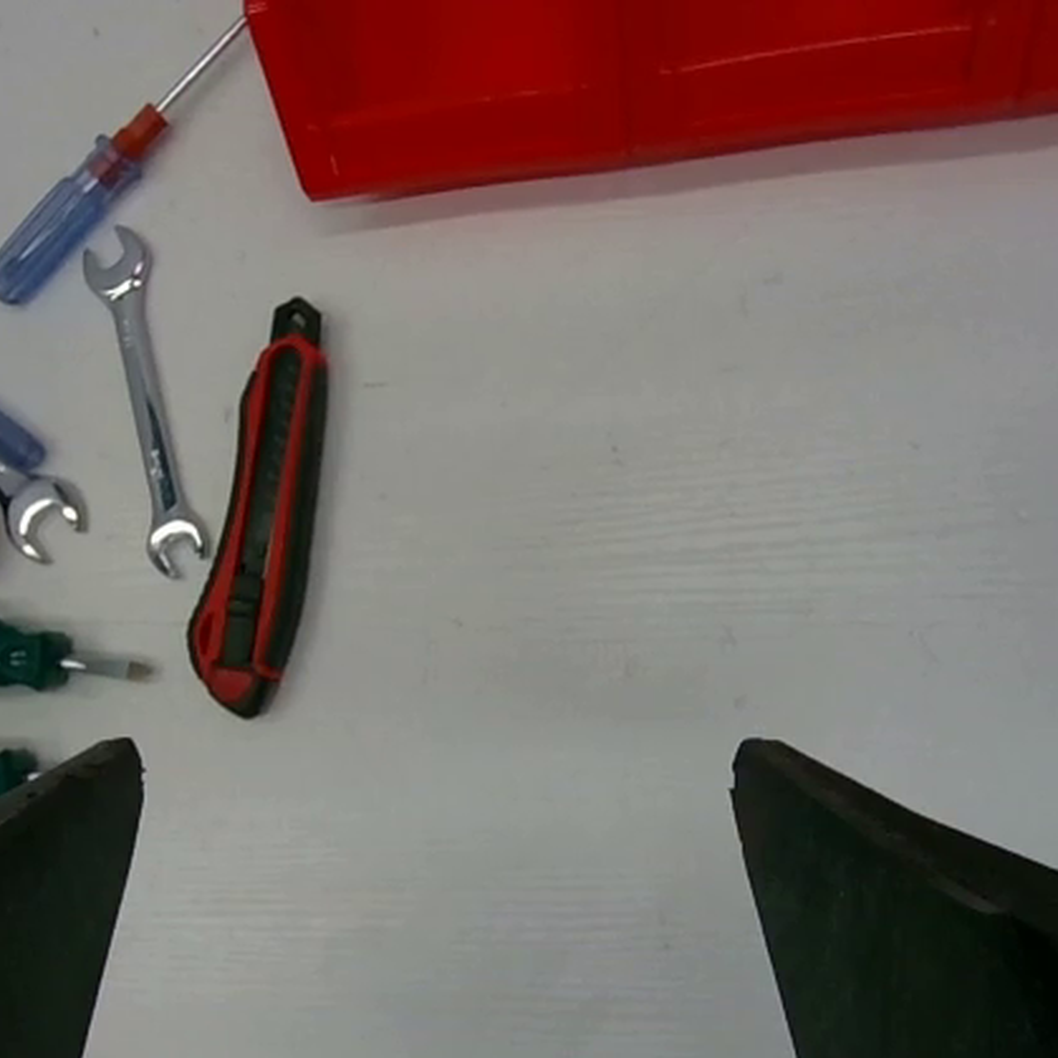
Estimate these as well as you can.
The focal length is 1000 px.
Input: Measure the red-black handled cutter at pixel [248, 612] for me, longest side. Answer in inches. A rough figure will do.
Output: 6
Input: Tell me how far into the scene the red-black handled cutter at pixel [248, 612] sits, measured from the camera. Answer in inches. A rough figure will do.
Output: 15
Input: distance camera the small screwdriver at pixel [82, 200]
Answer in inches. A rough figure will do.
Output: 16
Input: Would the red-black handled cutter at pixel [248, 612] go between two walls 0.72in apart?
Output: No
